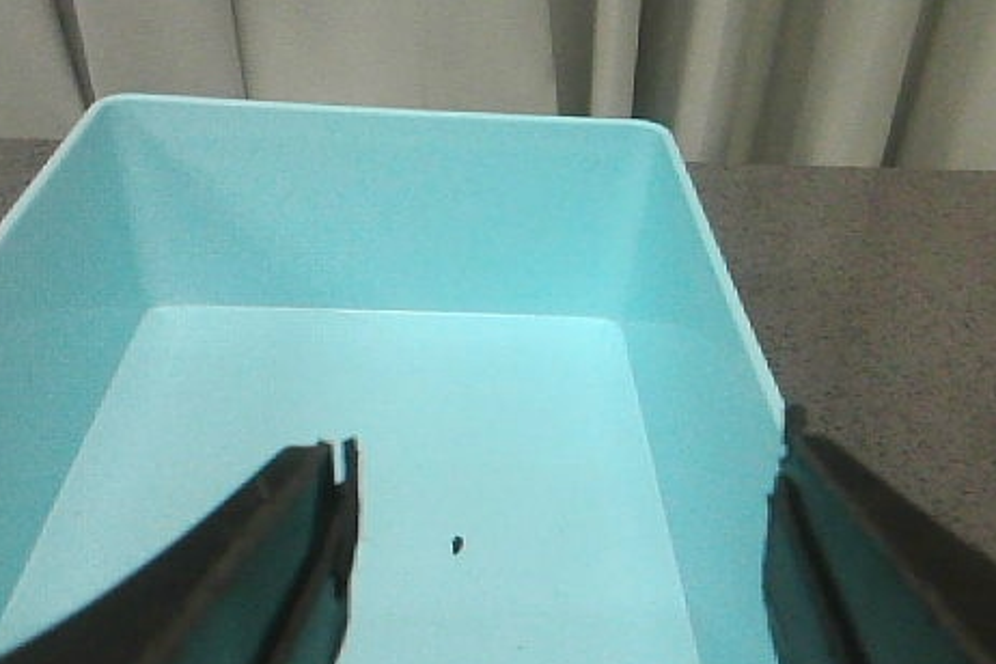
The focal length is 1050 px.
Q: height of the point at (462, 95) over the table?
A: 39 mm
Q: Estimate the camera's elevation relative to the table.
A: 280 mm
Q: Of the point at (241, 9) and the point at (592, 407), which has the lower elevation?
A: The point at (592, 407)
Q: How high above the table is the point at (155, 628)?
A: 217 mm
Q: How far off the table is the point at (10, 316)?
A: 78 mm
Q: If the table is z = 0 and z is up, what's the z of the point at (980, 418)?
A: 0 mm
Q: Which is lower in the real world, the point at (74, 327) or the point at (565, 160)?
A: The point at (74, 327)
